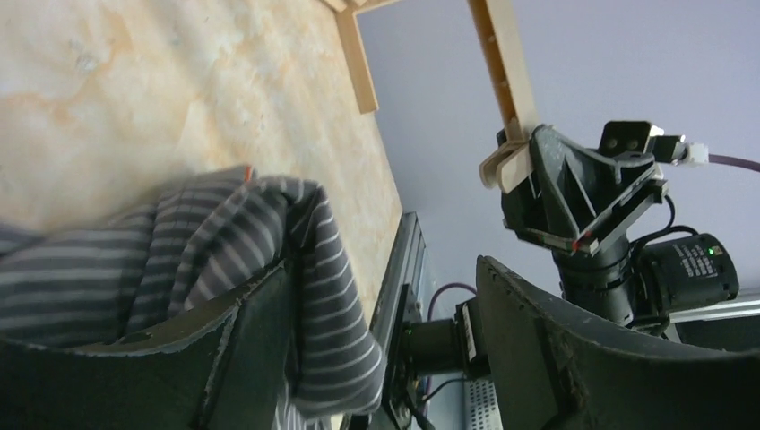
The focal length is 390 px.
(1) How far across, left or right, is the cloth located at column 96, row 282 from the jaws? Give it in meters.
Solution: 0.09 meters to the left to line up with the cloth.
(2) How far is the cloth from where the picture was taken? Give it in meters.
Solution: 0.12 meters or so.
